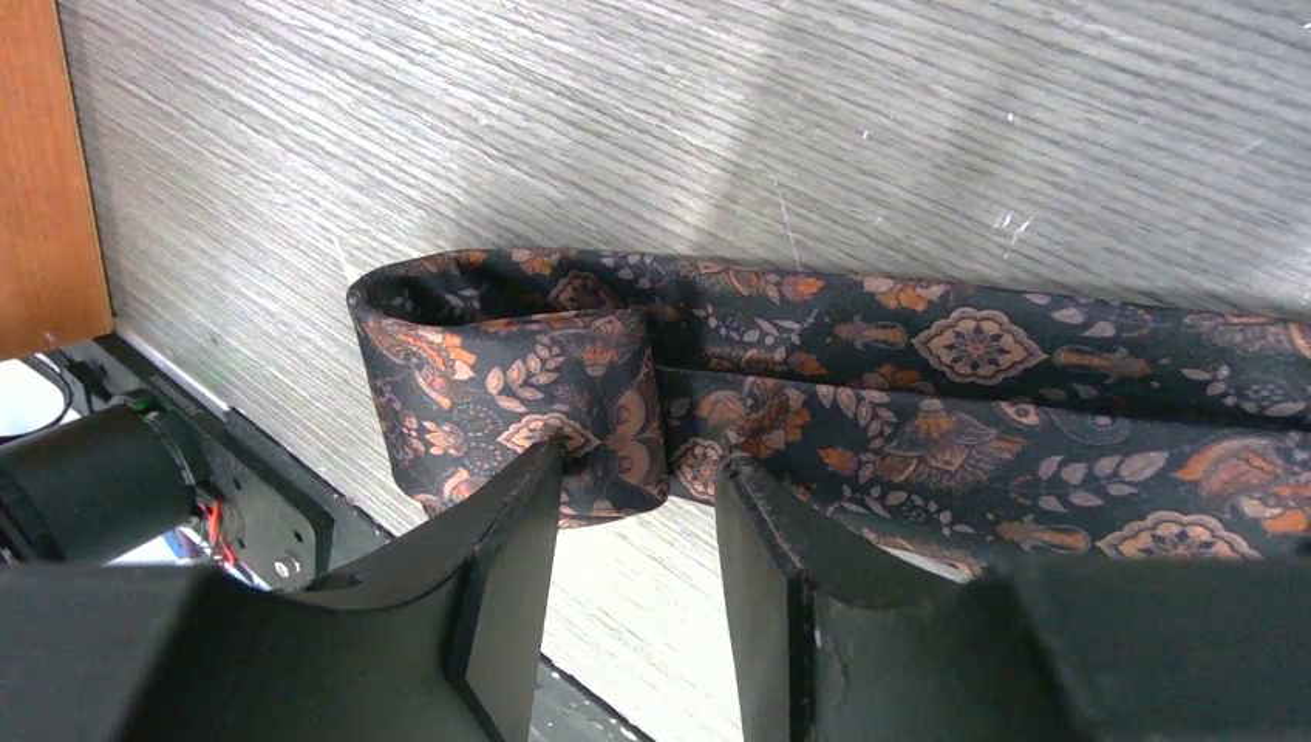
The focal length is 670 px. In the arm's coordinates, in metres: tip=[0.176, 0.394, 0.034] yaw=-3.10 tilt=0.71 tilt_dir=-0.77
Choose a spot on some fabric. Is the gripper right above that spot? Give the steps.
Fabric: pixel (985, 421)
Spot straight below the gripper: (633, 460)
Offset right in the image ≈ 0.067 m
Offset up in the image ≈ 0.022 m
Image right, in the arm's axes = (cos(yaw), sin(yaw)) = (cos(-3.10), sin(-3.10)) = (-0.999, -0.042)
Image up, in the arm's axes = (-sin(yaw), cos(yaw)) = (0.042, -0.999)
Move = offset right × image right + offset up × image up = 0.067 × (-0.999, -0.042) + 0.022 × (0.042, -0.999) = (-0.066, -0.025) m
Goal = tip + move = (0.176, 0.394) + (-0.066, -0.025) = (0.110, 0.369) m
Length of the move = √((-0.066)² + (-0.025)²) = 0.071 m
Lined up (within 0.02 m)? 0.071 ≥ 0.02, so no
